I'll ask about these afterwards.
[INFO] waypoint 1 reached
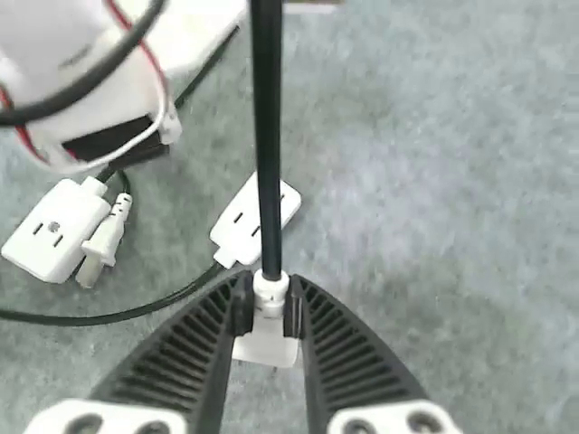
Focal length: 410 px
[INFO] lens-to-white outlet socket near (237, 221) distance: 23.1 centimeters
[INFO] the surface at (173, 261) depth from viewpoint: 23.7 centimeters
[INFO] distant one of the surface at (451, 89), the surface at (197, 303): the surface at (451, 89)
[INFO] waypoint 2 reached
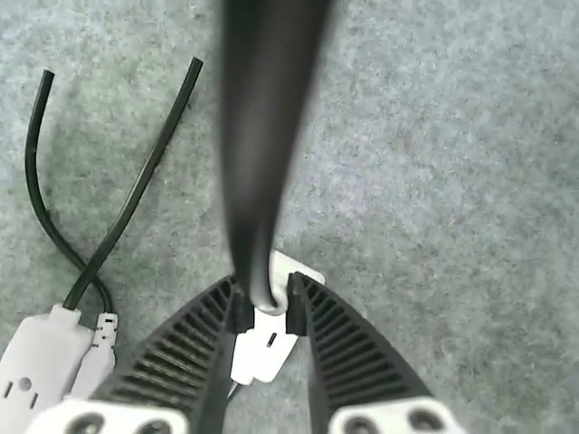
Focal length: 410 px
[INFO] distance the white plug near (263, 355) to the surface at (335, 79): 13.8 centimeters
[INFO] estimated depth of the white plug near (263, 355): 18.8 centimeters
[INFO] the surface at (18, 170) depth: 22.1 centimeters
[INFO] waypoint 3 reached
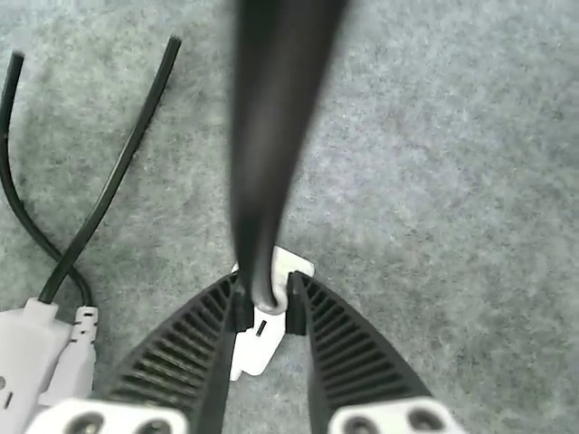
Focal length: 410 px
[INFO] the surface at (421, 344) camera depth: 18.0 centimeters
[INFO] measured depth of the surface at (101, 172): 20.7 centimeters
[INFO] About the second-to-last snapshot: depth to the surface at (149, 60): 22.4 centimeters
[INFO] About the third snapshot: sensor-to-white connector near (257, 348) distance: 18.1 centimeters
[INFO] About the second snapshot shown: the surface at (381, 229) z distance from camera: 19.6 centimeters
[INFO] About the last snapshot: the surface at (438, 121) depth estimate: 18.9 centimeters
